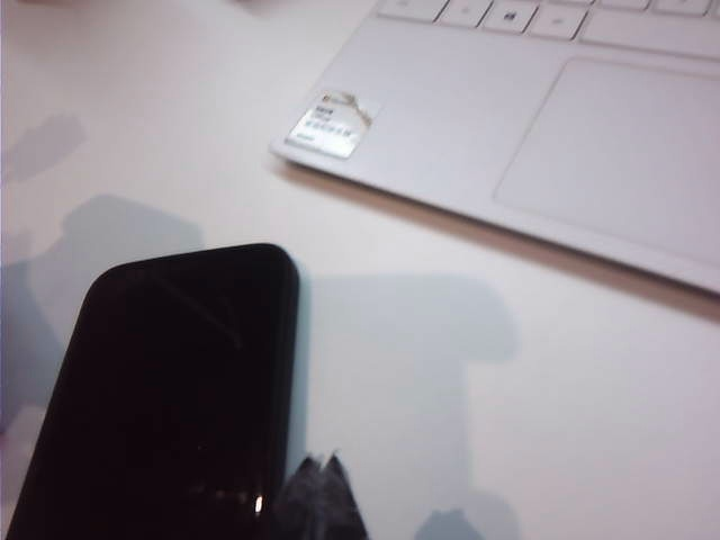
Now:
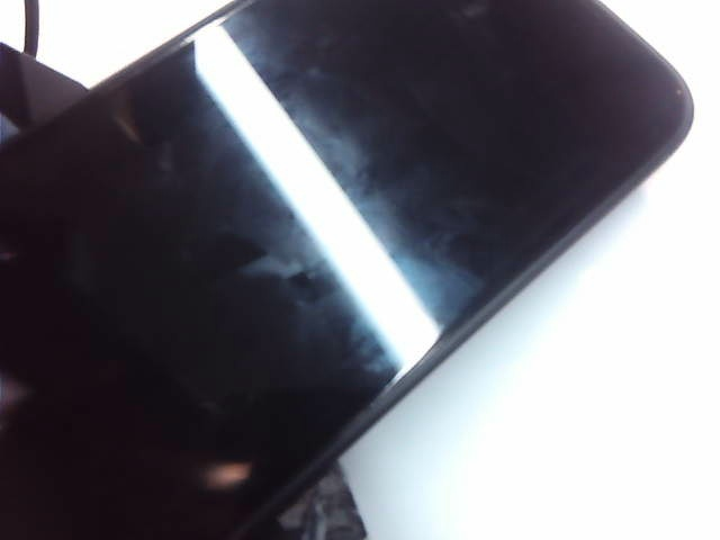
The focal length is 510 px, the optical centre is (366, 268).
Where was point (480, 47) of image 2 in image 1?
[252, 283]
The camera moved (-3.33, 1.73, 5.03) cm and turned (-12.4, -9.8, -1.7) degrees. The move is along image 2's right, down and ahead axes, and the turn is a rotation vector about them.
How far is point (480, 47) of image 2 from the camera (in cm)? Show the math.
In image 1: (252, 283)
Lens distortion: small
Corrected for the turn = (252, 283) rotated by (12.4, 9.8, 1.7) degrees = (341, 170)
Disparity in x = 341 - 480 = -139 px
Pixels from centre = 341 - 366 = -25 px
Depth = (focal length * move right - pixels from centre * move ahead) / disparity = (510 * (-3.33) - (-25) * 5.03) / (-139) = (-1698.3 - (-125.75)) / (-139) = -1572.55 / (-139) = 11.3 cm
